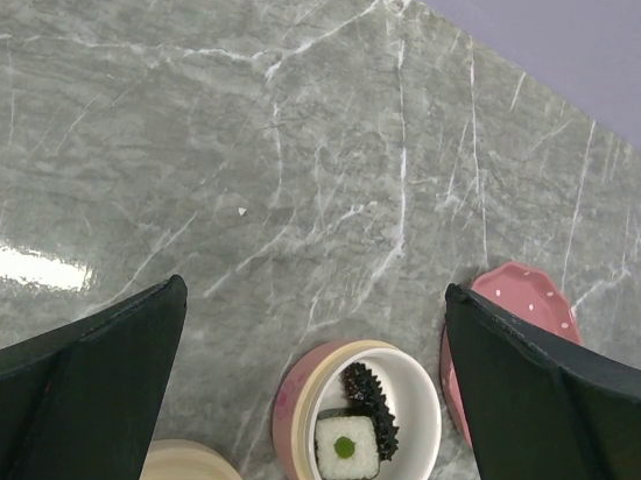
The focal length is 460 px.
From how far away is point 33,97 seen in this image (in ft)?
0.908

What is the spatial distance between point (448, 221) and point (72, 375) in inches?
15.45

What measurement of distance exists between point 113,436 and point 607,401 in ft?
0.326

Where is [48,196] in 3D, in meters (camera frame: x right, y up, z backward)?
(-0.162, 0.026, -0.274)

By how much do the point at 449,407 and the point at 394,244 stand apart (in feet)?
0.504

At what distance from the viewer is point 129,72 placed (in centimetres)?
30.7

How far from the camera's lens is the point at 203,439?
0.299 metres

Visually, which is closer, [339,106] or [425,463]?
[425,463]

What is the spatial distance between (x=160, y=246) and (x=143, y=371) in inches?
7.64

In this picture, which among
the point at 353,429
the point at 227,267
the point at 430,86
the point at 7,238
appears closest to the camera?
the point at 7,238

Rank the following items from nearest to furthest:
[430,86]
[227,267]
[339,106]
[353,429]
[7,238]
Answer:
[7,238] → [353,429] → [227,267] → [339,106] → [430,86]

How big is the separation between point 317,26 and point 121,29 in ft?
0.530

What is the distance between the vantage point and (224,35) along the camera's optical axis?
0.346 meters

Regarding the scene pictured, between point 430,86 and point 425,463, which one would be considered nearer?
point 425,463

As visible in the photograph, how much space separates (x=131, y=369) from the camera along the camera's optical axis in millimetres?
112

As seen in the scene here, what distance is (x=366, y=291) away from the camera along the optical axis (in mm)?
379

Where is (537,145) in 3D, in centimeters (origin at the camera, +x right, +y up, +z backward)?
(25.8, 11.3, -53.1)

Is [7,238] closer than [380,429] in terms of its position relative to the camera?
Yes

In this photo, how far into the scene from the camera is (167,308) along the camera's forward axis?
0.446 ft

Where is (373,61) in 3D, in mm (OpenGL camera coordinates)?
(49, 166, -419)

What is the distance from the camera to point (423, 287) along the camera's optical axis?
1.350 ft

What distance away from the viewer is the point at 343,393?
0.331 m

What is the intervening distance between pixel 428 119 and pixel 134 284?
308mm
